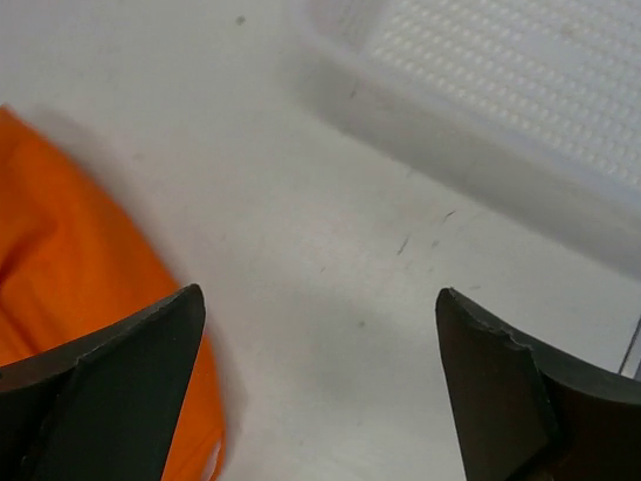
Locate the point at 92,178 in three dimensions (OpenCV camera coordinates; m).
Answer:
(-0.183, -0.050, 0.374)

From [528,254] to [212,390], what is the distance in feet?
0.832

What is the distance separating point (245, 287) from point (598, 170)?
29.0cm

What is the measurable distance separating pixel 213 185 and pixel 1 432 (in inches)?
12.44

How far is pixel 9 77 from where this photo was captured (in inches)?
15.31

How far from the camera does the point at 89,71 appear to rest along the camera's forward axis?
385mm

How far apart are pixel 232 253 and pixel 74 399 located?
28.4cm

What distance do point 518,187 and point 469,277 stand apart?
0.266ft

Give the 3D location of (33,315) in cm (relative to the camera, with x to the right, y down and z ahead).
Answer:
(-18.3, 4.8, 29.6)

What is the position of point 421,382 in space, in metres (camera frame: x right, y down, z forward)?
(0.076, 0.107, 0.340)

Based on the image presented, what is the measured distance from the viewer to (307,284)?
0.354m

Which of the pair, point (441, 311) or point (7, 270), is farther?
point (7, 270)

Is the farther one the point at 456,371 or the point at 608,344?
the point at 608,344

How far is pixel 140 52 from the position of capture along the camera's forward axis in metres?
0.384

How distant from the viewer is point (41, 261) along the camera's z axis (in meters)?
0.299

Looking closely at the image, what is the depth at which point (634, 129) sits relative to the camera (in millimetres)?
349

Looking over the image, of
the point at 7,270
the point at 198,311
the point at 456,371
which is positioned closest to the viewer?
the point at 456,371

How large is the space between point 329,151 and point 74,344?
28.8cm

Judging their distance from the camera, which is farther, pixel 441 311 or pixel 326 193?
pixel 326 193

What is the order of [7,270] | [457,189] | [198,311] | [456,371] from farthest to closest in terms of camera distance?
1. [457,189]
2. [7,270]
3. [198,311]
4. [456,371]

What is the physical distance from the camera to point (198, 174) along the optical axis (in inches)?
14.52

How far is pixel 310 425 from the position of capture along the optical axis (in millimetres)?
341

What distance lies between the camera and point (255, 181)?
0.365 m
